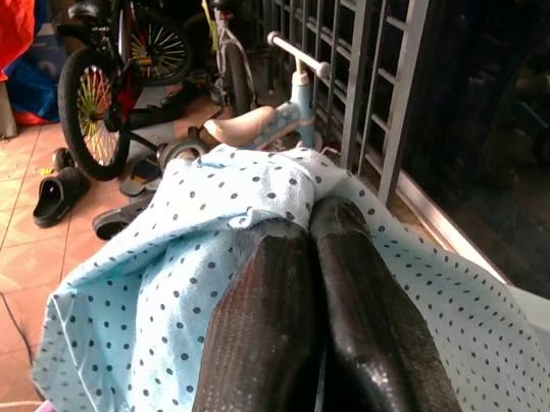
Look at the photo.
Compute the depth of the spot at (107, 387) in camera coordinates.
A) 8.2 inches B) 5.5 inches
B
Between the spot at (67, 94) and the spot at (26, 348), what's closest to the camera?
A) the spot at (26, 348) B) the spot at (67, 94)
A
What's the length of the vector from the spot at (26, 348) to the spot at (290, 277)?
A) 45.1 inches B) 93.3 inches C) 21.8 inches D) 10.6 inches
A
